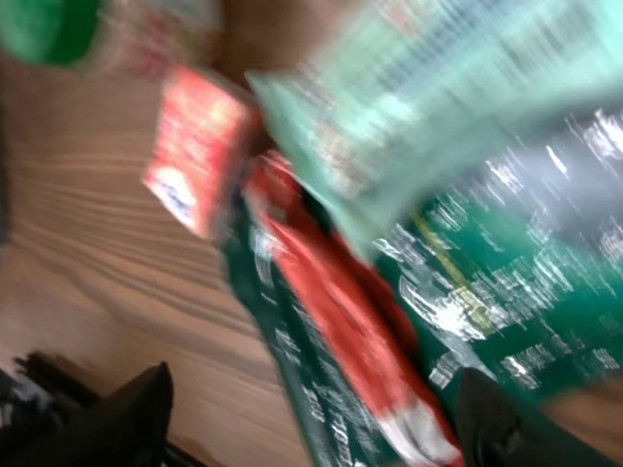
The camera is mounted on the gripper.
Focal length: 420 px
Looking at this picture, how long is the red packet (cm)? Just the number.
7.7
Let me know the depth of the red packet. In cm, please. Just the number.
20.0
